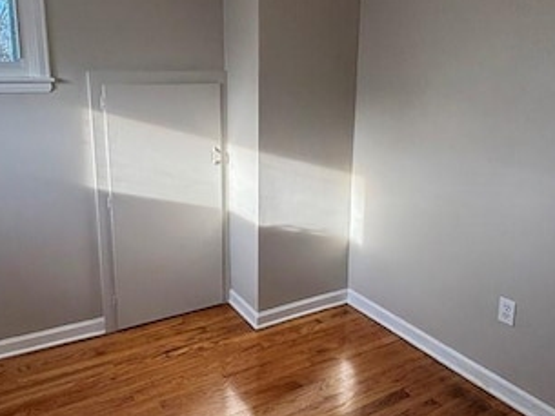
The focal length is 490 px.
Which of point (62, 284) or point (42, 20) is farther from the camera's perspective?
point (62, 284)

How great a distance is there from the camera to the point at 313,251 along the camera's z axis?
302 centimetres

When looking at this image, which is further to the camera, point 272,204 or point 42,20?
point 272,204

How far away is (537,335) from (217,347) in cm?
148

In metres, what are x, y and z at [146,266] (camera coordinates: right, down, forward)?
(-0.76, 0.32, 2.79)

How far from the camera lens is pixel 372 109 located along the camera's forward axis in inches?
110

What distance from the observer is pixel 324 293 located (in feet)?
10.4

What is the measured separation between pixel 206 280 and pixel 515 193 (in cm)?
174

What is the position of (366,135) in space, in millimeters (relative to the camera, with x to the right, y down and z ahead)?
(489, -426, 2861)

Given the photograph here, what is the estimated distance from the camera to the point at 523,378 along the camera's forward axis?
234 cm

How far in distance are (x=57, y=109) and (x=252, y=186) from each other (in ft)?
3.58

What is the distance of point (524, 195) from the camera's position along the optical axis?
7.17 feet

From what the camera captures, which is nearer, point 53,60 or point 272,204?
point 53,60

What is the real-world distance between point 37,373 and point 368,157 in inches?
81.9

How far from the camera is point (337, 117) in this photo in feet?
9.31

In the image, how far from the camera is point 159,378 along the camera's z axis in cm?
242

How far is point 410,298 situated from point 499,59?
1.31m

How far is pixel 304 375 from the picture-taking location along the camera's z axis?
252 centimetres

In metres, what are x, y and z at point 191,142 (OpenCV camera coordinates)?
(-0.49, -0.38, 2.73)

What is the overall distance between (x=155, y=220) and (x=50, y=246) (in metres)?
0.57

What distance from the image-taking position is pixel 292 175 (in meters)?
2.79
